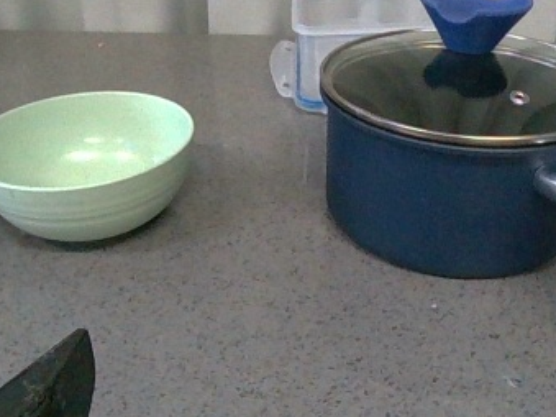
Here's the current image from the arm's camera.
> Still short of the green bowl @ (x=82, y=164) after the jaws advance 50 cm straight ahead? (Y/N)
N.
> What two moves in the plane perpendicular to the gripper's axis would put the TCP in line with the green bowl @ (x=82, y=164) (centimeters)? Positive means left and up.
+15.3, -12.9
